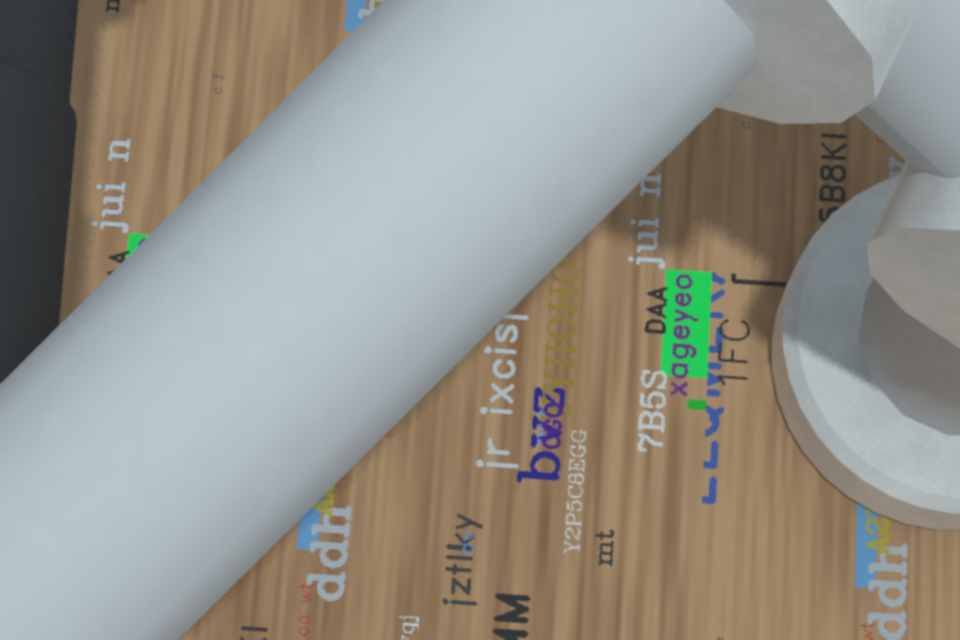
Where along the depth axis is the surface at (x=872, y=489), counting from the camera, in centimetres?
68.0 centimeters
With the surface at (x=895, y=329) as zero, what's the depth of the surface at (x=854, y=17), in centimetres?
-21.3 centimeters
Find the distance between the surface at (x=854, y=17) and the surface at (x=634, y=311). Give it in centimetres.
30.4 centimeters
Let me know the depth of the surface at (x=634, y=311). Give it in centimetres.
72.3 centimeters
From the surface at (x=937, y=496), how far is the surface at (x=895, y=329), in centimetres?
6.3 centimeters
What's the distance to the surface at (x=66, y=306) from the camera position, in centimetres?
72.3 centimeters
